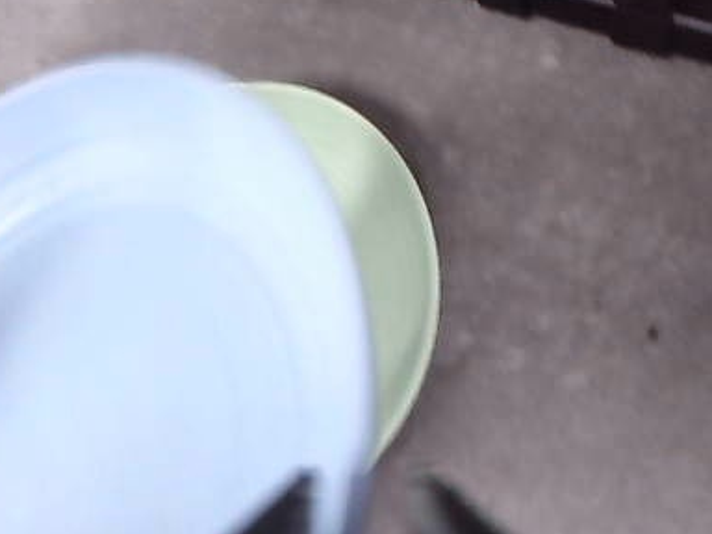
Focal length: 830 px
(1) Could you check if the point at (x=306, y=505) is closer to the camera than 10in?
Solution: yes
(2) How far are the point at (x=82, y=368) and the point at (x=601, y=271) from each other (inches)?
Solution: roughly 8.8in
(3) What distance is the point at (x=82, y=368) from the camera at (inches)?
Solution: roughly 7.2in
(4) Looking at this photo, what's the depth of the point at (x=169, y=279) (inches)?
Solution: roughly 7.0in
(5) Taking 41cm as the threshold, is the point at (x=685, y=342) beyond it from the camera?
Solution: no
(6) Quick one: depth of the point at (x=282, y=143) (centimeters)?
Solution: roughly 16.4cm
